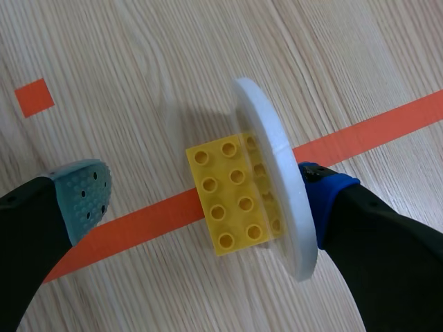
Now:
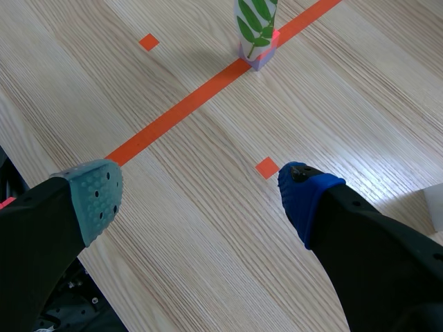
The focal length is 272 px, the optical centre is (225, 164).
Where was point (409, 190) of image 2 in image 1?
out of view
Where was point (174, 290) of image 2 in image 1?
out of view
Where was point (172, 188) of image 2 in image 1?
out of view
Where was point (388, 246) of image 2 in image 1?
on the gripper
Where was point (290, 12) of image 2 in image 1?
[323, 119]
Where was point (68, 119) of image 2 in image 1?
out of view
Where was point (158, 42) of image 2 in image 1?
[52, 103]
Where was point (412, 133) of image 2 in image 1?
out of view
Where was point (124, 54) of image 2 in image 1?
out of view
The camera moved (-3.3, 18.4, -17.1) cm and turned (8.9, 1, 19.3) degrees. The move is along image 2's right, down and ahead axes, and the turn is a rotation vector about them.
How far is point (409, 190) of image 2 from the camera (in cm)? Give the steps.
In image 1: out of view, so can't triangulate
Depth ≈ 29.6 cm
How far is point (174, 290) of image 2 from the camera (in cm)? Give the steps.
In image 1: out of view, so can't triangulate
Depth ≈ 26.6 cm
